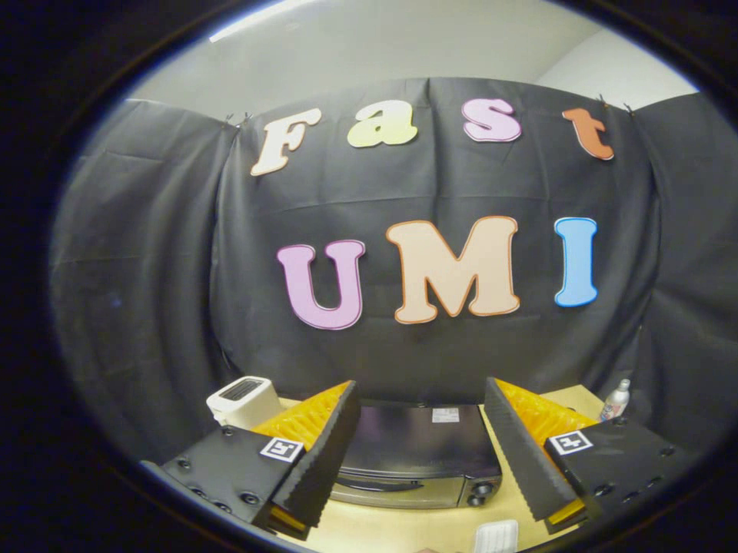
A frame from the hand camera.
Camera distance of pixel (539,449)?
5.0 centimeters

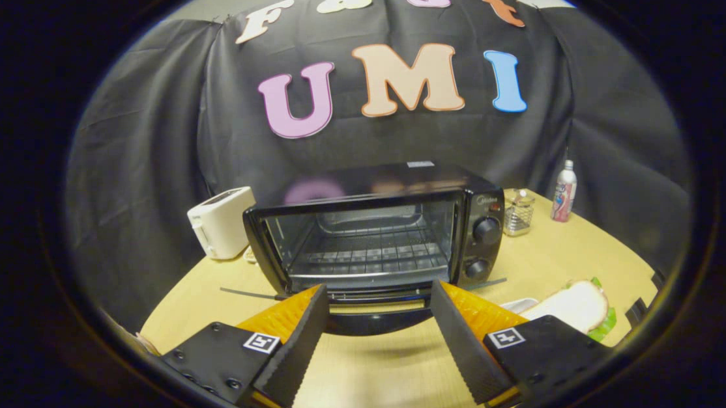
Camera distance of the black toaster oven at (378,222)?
48.3 centimeters

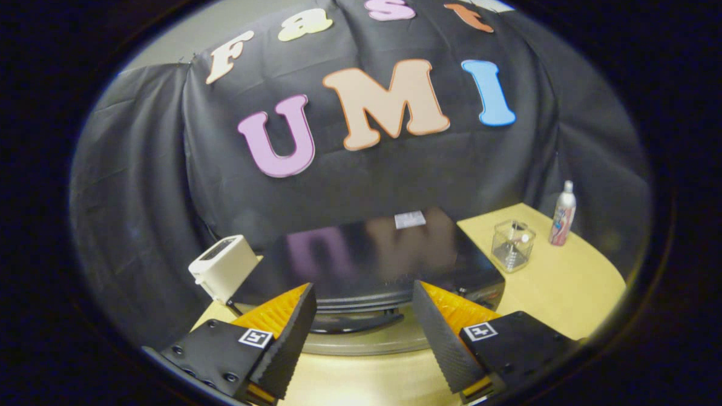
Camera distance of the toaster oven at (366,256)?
24.6 centimeters

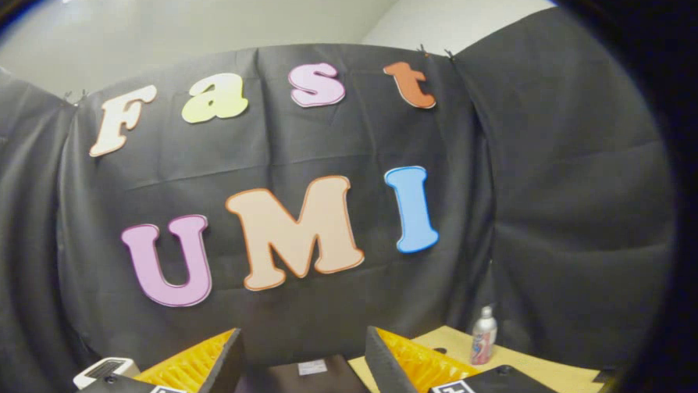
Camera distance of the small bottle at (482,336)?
49.5 centimeters

